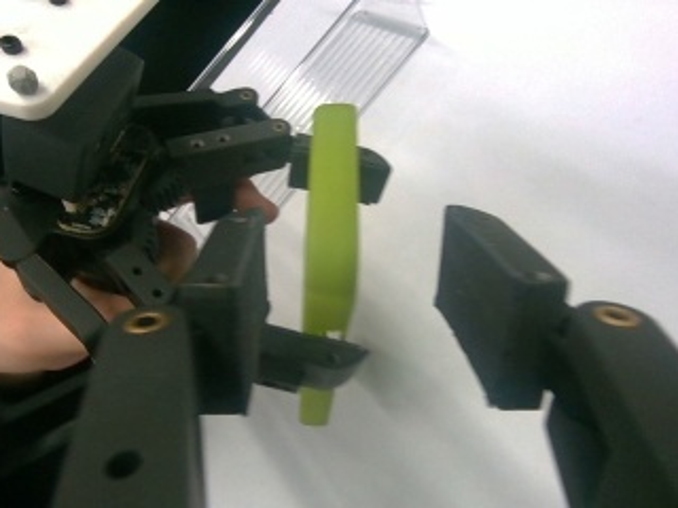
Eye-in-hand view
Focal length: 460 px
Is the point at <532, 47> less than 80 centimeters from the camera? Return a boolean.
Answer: true
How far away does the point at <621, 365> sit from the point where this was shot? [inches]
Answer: about 2.5 inches
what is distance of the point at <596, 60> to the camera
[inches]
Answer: about 11.3 inches
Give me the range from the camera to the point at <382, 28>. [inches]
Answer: about 15.7 inches
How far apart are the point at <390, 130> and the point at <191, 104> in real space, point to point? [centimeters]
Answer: about 18.5 centimeters
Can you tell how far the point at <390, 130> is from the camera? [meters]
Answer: about 0.346 meters
